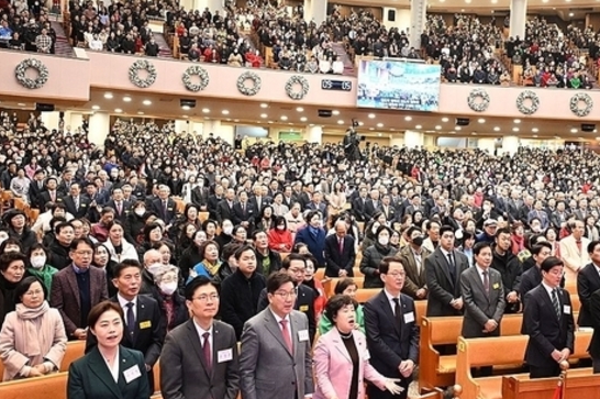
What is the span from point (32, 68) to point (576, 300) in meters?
14.1

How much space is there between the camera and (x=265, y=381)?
3730 mm

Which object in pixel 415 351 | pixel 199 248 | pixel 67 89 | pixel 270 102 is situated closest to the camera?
pixel 415 351

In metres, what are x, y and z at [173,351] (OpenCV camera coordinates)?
(-0.62, 0.74, 3.53)

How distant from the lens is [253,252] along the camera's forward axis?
514 centimetres

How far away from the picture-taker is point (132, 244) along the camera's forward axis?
7.49 m

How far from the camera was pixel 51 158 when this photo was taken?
1465 centimetres

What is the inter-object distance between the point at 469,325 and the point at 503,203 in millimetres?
7893

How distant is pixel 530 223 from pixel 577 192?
21.6 feet

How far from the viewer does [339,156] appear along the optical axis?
21.1 metres

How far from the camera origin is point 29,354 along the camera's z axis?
422 centimetres

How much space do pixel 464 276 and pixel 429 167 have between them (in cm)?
1504

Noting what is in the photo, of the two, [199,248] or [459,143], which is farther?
[459,143]

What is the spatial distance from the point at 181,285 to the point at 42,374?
2414 mm

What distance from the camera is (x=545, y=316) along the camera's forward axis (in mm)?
4792

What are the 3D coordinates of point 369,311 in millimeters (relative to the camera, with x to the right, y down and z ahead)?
(438, 703, 4496)

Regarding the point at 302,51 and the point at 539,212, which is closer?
the point at 539,212

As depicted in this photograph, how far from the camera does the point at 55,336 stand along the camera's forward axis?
4.33 meters

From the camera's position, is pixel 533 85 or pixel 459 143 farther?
pixel 459 143

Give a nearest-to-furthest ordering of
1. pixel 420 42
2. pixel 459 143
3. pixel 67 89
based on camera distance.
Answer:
pixel 67 89, pixel 420 42, pixel 459 143

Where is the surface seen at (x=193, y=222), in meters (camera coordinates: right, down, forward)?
(-1.19, 0.26, 8.07)

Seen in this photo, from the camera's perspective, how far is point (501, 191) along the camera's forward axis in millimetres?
15068

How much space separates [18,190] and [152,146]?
7702 millimetres
